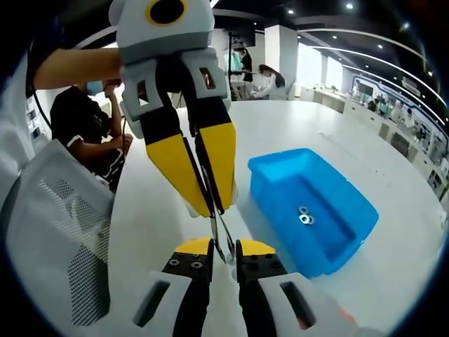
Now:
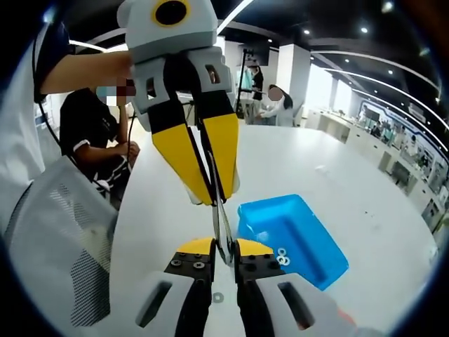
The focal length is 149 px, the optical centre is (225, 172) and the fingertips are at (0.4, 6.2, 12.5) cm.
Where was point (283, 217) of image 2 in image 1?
[298, 175]
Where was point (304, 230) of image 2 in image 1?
[323, 186]
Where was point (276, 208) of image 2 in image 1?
[290, 163]
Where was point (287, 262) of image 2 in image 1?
[311, 220]
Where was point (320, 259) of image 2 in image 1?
[346, 215]
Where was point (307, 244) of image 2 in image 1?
[329, 201]
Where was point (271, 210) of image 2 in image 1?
[285, 166]
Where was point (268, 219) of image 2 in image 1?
[283, 176]
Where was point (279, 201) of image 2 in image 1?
[293, 154]
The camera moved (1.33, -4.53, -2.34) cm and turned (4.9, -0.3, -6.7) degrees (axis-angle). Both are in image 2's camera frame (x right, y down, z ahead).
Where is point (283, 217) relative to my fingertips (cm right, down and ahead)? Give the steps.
Same point in image 1: (298, 175)
Lens distortion: too large to triangulate
Depth by eye ≈ 25.8 cm
Right of the camera ≈ 10.8 cm
Down from the camera ≈ 8.6 cm
Offset = (right, down, depth) − fingertips = (10.8, 8.6, 25.8) − (0.4, 6.2, 12.5) = (10.4, 2.4, 13.3) cm
Is that point where the fingertips would close? no
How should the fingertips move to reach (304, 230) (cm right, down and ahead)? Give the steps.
Same point in image 1: (323, 186)
Lens distortion: too large to triangulate
Depth by eye ≈ 21.8 cm
Right of the camera ≈ 13.7 cm
Down from the camera ≈ 10.2 cm
Offset = (right, down, depth) − fingertips = (13.7, 10.2, 21.8) − (0.4, 6.2, 12.5) = (13.3, 4.0, 9.3) cm
Is that point where the fingertips would close? no
